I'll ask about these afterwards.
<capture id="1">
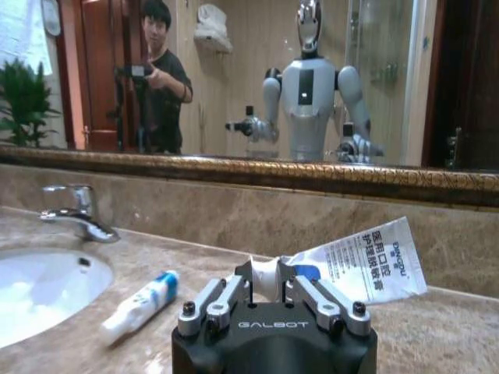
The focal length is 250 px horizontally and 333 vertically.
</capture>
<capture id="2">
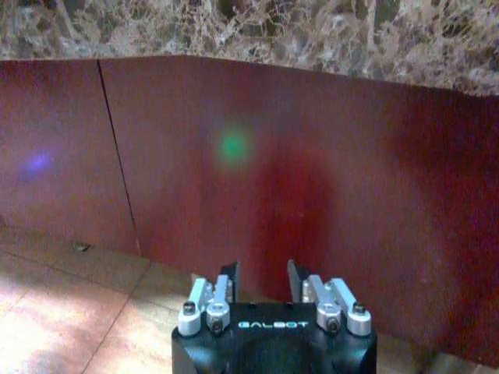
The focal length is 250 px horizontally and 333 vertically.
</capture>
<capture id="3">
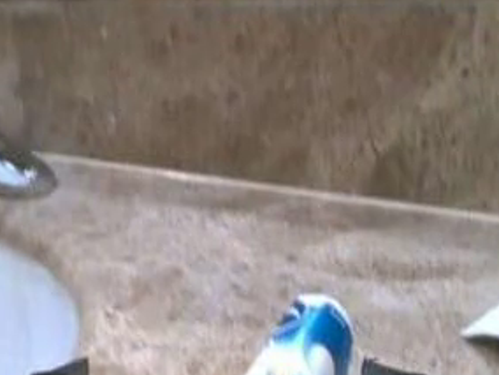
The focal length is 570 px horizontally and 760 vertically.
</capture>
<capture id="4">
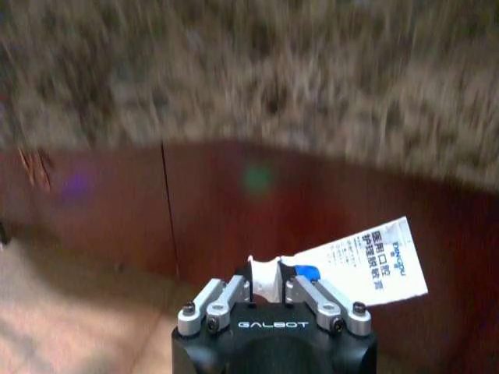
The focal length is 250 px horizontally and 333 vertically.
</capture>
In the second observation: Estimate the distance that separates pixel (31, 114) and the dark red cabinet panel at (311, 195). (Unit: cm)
60.3
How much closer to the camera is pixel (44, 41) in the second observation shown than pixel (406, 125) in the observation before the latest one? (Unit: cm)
15.3
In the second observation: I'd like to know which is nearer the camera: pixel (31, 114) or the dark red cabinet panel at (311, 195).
dark red cabinet panel at (311, 195)
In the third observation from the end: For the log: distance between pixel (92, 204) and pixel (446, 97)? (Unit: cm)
71.0
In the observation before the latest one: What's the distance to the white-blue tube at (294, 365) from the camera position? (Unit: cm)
25.6
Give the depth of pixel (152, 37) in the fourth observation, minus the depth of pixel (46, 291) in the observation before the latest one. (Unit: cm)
-7.6
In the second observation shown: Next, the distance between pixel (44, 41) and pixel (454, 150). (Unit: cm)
55.1
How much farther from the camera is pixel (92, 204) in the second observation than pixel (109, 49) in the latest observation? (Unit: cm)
27.0
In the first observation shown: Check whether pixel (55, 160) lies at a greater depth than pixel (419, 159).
No
